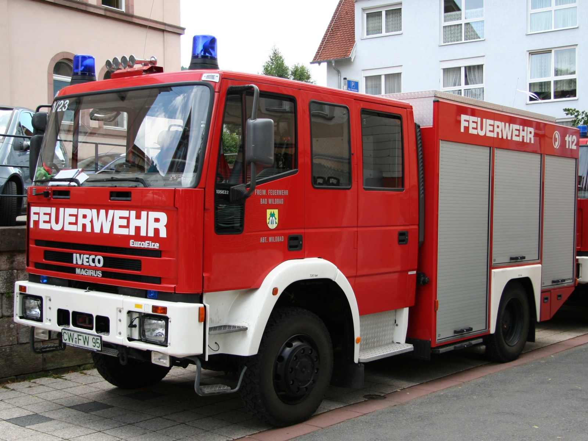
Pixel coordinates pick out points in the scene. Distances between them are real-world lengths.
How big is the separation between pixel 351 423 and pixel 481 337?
2.53 meters

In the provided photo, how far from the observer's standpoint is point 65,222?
16.8 ft

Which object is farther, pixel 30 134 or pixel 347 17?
pixel 347 17

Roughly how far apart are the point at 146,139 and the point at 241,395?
2062 millimetres

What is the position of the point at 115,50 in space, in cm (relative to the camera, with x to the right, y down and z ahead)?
(-471, -450, 1719)

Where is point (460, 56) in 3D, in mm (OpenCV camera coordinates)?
(6470, -6370, 25203)

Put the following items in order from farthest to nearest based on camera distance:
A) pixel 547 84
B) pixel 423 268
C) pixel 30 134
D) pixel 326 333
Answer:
pixel 547 84
pixel 30 134
pixel 423 268
pixel 326 333

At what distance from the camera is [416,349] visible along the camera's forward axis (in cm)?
645

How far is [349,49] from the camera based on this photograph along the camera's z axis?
27.5 metres

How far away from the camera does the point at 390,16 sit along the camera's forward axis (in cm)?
2717

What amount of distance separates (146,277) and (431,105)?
3.43 metres

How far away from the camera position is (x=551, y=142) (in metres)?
8.12

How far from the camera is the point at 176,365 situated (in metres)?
5.00

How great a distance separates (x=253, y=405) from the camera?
4906 mm

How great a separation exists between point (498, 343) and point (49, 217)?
16.4ft

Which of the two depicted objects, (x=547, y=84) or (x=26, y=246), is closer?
(x=26, y=246)

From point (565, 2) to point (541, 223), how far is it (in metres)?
18.2

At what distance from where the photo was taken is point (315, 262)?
17.2ft

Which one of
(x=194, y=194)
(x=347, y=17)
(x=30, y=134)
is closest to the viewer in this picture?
(x=194, y=194)

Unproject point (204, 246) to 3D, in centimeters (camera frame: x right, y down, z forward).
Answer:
(-62, 18, 452)

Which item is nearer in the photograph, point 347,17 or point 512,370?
point 512,370

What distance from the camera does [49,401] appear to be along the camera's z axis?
19.1 ft

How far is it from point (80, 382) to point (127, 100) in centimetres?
304
